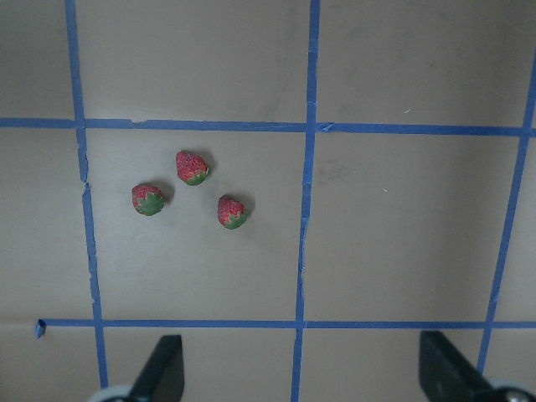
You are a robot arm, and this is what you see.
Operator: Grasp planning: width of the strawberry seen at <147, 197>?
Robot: about 0.031 meters
